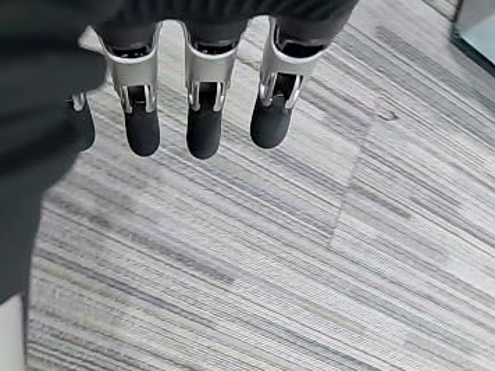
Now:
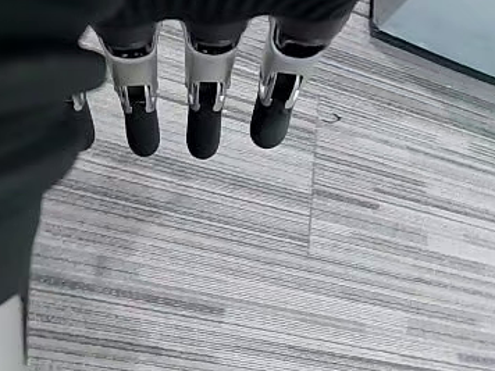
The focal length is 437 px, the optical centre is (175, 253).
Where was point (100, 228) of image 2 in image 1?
[132, 168]
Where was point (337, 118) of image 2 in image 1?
[393, 117]
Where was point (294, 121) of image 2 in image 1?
[349, 109]
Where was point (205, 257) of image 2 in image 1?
[227, 224]
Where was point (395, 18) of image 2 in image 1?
[479, 29]
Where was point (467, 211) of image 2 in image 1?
[494, 243]
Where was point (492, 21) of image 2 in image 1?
out of view
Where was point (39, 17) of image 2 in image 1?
on the gripper
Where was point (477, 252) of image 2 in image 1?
[492, 285]
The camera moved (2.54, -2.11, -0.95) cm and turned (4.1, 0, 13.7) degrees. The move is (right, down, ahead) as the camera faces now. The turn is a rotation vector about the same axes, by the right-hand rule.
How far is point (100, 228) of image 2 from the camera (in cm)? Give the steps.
In image 1: (132, 168)
Lens distortion: small
Corrected for the turn = (132, 168) rotated by (-4.1, 0, -13.7) degrees = (117, 212)
Parallax in x = 117 − 100 = 17 px
Pixels from centre = 117 − 175 = -58 px
Depth = (focal length × move right − pixels from centre × move ahead) ÷ parallax = (437 × 2.54 − (-58) × (-0.95)) ÷ 17 = (1109.98 − 55.1) ÷ 17 = 1054.88 ÷ 17 = 62.1 cm
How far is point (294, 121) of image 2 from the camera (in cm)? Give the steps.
In image 1: (349, 109)
Lens distortion: small
Corrected for the turn = (349, 109) rotated by (-4.1, 0, -13.7) degrees = (310, 107)
Parallax in x = 310 − 294 = 16 px
Pixels from centre = 310 − 175 = 135 px
Depth = (focal length × move right − pixels from centre × move ahead) ÷ parallax = (437 × 2.54 − 135 × (-0.95)) ÷ 16 = (1109.98 − (-128.25)) ÷ 16 = 1238.23 ÷ 16 = 77.4 cm
